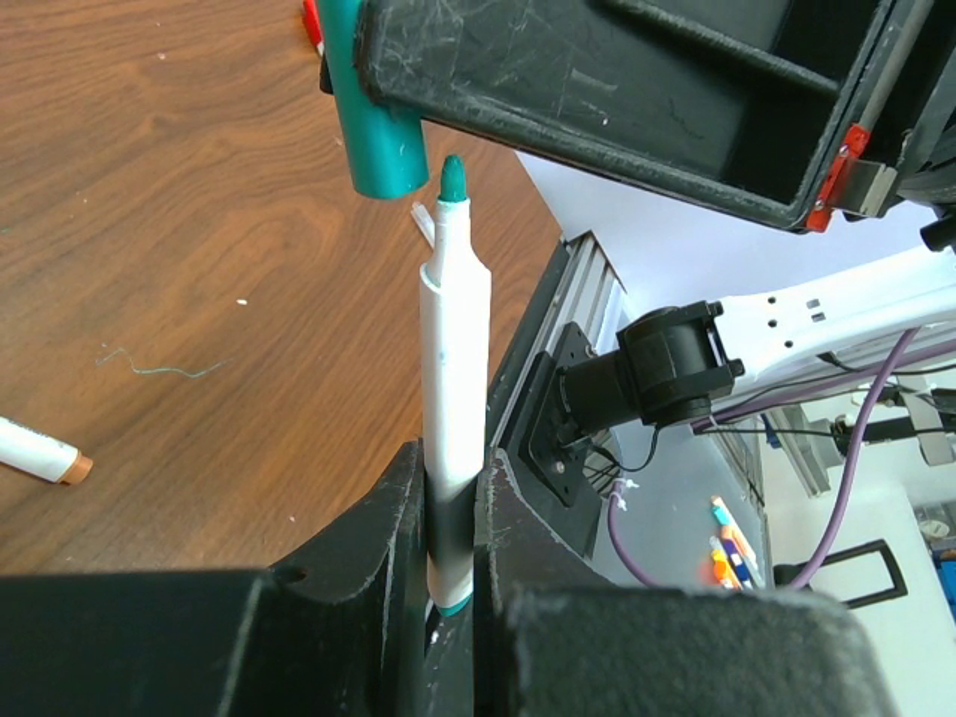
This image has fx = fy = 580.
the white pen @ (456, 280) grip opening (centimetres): 1.2
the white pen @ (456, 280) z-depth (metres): 0.099
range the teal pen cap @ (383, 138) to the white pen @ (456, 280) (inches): 1.0
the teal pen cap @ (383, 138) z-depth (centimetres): 8.4
